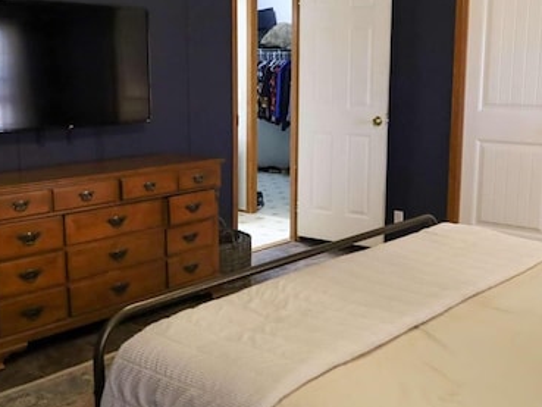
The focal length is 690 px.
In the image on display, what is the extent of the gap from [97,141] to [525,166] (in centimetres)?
266

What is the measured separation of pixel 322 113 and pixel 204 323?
3492 millimetres

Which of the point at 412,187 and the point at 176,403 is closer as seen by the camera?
the point at 176,403

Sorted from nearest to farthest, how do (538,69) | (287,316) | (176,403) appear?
(176,403) → (287,316) → (538,69)

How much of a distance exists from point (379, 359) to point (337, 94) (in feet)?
11.7

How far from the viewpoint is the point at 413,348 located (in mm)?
1744

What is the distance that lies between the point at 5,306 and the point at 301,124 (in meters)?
2.85

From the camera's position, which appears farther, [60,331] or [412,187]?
[412,187]

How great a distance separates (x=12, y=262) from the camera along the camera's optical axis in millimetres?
3025

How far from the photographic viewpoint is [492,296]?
7.09 ft

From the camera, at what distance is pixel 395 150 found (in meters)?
5.00

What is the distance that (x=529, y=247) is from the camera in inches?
105

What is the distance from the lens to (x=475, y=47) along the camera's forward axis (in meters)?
4.56

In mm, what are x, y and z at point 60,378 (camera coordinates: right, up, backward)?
(-909, -756, -2976)

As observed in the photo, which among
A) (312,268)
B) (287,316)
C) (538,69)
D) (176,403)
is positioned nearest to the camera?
(176,403)

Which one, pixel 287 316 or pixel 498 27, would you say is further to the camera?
pixel 498 27

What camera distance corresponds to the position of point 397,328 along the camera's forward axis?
5.99ft

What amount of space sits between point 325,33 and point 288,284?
3250 mm

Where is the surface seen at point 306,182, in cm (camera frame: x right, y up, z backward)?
(27, 16, -532)

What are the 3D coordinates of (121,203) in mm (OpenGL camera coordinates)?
(-747, 0, -3424)

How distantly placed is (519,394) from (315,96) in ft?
12.6

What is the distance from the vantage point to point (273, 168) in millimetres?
8473

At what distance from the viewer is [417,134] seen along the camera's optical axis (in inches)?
193
